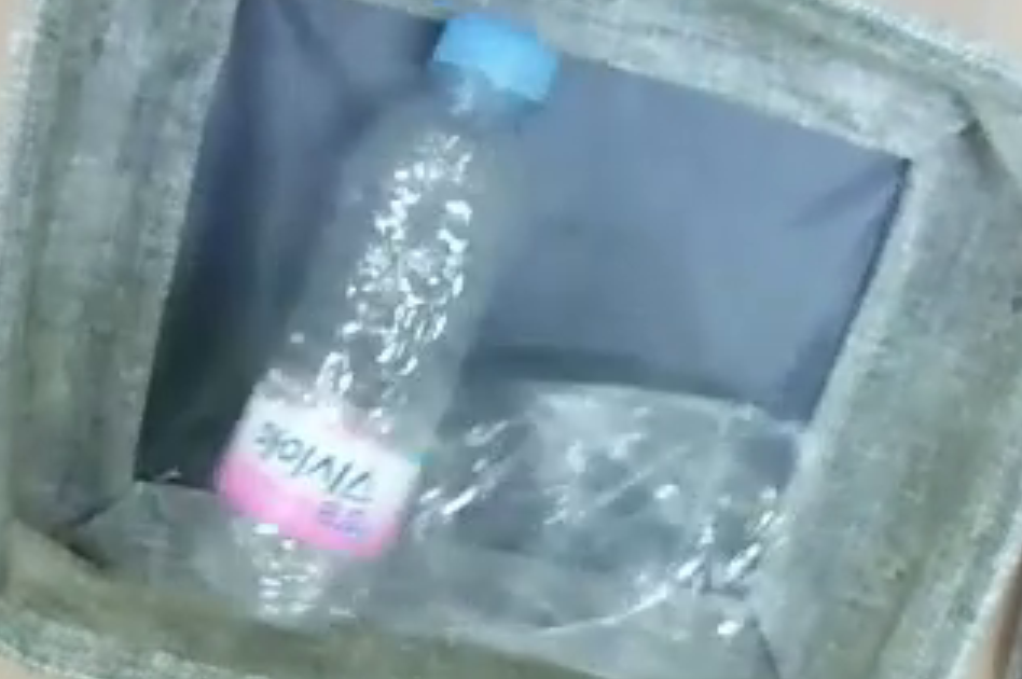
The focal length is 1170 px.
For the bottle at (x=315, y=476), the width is five centimetres.
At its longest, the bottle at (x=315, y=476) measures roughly twenty centimetres.
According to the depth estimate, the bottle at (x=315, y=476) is thirty-one centimetres from the camera.
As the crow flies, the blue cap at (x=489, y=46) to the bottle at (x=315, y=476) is thirteen centimetres.
